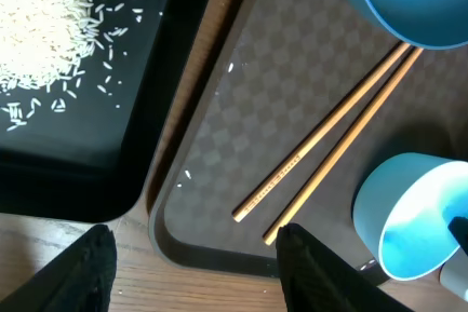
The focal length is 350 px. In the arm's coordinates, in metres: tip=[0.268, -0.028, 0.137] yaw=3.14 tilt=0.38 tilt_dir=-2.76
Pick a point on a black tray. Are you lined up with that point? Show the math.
Black tray: pixel (66, 172)
Spot straight below the gripper: (111, 102)
Offset right in the picture: about -0.032 m
Offset up in the picture: about -0.046 m
Picture right, in the arm's axes = (cos(yaw), sin(yaw)) = (cos(3.14), sin(3.14)) = (-1.000, 0.002)
Picture up, in the arm's axes = (-sin(yaw), cos(yaw)) = (-0.002, -1.000)
Move = offset right * picture right + offset up * picture up = -0.032 * (-1.000, 0.002) + (-0.046) * (-0.002, -1.000) = (0.032, 0.046) m
Goal = tip + move = (0.268, -0.028) + (0.032, 0.046) = (0.300, 0.018) m
Length of the move = sqrt(0.032^2 + 0.046^2) = 0.056 m
Lined up (within 0.02 m)? 0.056 >= 0.02, so no
